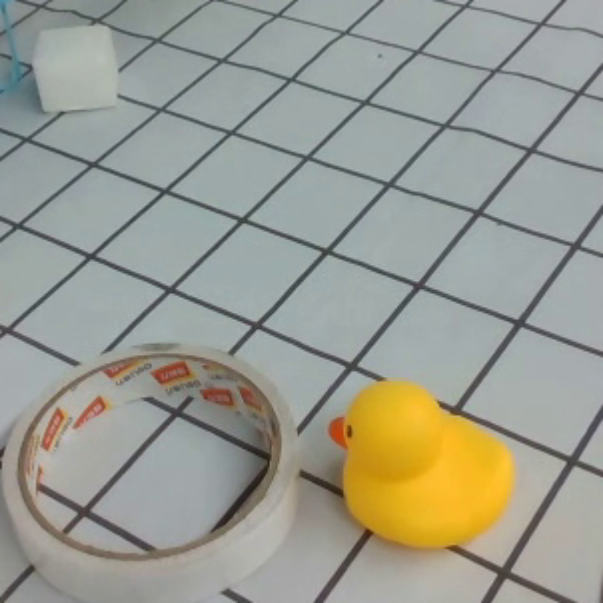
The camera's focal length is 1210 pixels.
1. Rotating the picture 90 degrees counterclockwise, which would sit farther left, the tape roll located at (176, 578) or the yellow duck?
The yellow duck.
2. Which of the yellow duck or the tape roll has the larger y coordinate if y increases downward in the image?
The tape roll.
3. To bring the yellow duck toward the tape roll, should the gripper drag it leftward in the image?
Yes.
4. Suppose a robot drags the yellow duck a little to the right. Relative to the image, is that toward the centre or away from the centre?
Away from the centre.
